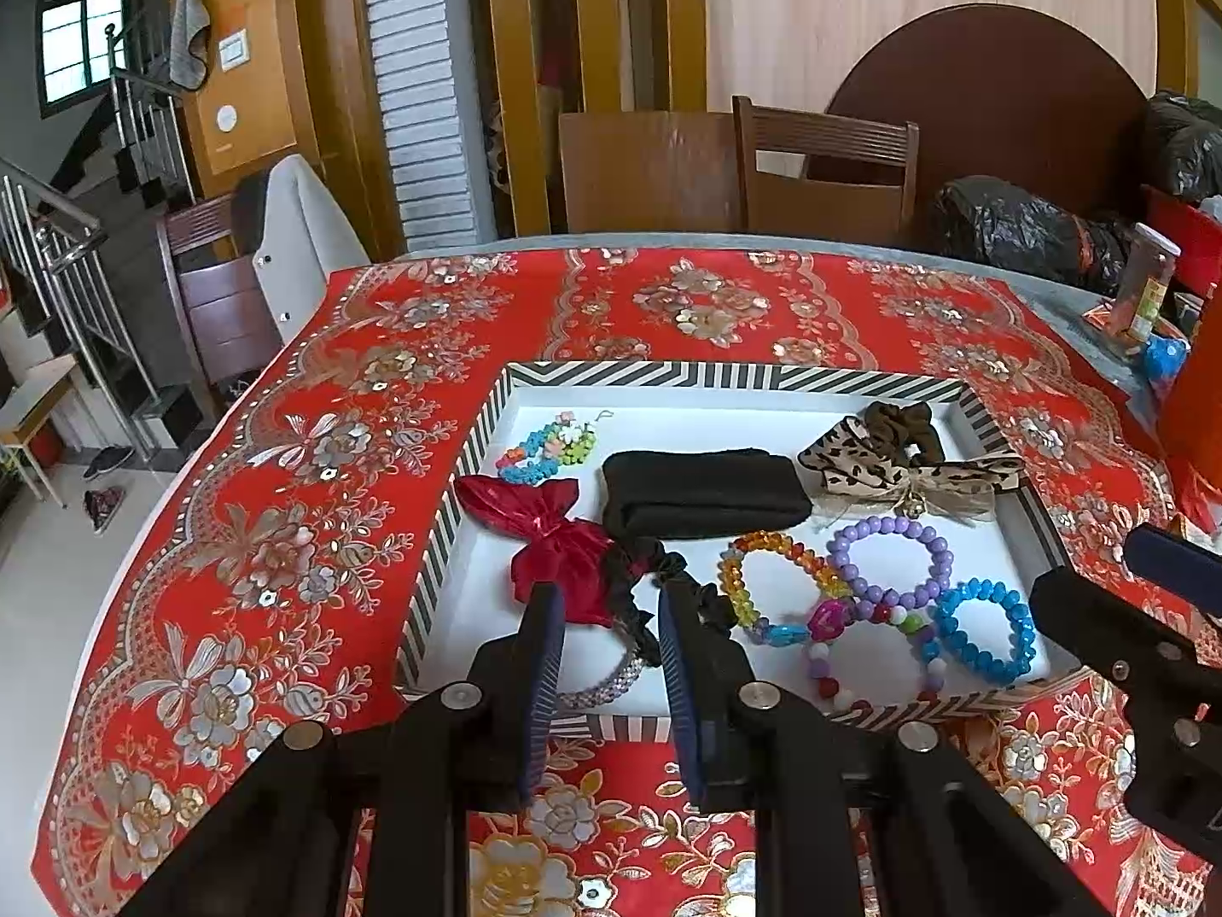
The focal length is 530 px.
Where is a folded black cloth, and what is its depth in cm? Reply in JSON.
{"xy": [703, 493], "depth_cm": 26.1}
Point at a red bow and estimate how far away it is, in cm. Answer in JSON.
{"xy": [554, 538], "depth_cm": 24.5}
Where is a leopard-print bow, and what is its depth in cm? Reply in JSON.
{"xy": [904, 478], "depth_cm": 27.0}
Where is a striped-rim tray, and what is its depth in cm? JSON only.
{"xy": [699, 377], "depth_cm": 33.5}
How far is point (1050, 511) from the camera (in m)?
0.27
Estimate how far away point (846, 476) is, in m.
0.27
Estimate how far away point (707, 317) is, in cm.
45.6
